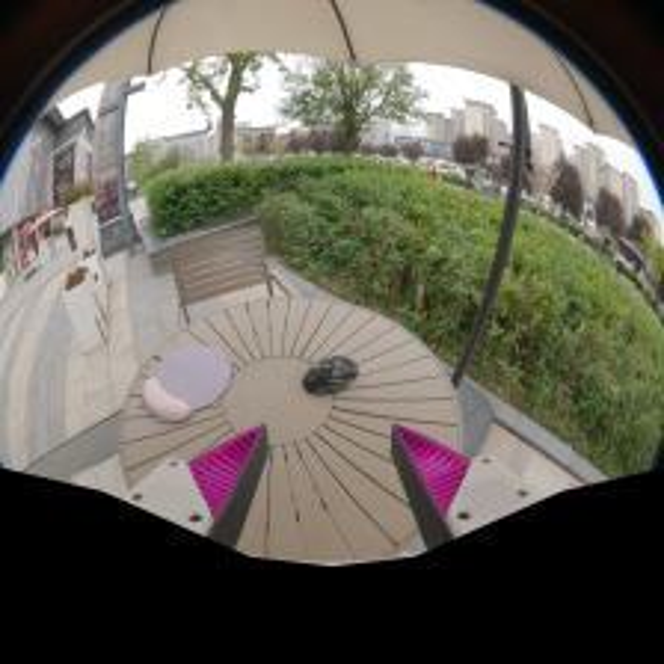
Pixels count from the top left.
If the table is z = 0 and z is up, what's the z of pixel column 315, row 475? 0.0 in.
